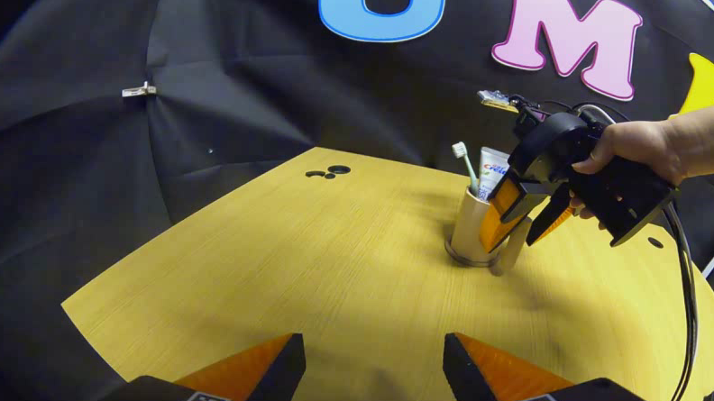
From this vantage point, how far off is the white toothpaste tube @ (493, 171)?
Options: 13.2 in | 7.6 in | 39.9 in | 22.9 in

13.2 in

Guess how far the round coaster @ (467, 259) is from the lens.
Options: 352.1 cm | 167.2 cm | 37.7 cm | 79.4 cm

37.7 cm

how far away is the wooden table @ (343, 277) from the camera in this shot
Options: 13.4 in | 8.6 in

13.4 in

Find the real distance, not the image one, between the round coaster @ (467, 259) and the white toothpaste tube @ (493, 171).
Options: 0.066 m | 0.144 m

0.144 m

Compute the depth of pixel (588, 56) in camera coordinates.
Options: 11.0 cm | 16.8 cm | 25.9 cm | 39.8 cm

39.8 cm

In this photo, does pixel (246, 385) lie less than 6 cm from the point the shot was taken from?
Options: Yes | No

No

